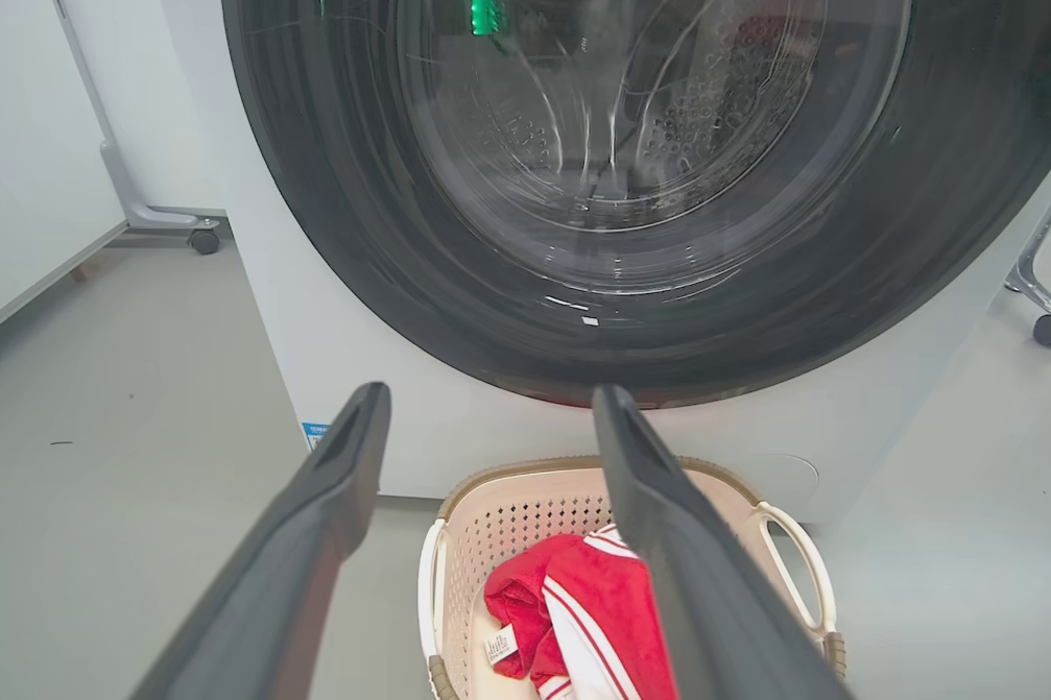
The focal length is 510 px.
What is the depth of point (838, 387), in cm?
42.7
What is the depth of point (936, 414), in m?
0.731
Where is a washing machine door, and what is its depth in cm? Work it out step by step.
Pixel: (877, 293)
Opposite edges: (273, 178), (1042, 178)
Apparent size = 1042 − 273 = 769 px
Real size ≈ 45.4 cm
Distance from the camera = focal length × real size ÷ apparent size = 510 × 45.4 ÷ 769 = 30.1 cm
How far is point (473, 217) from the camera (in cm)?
37.5
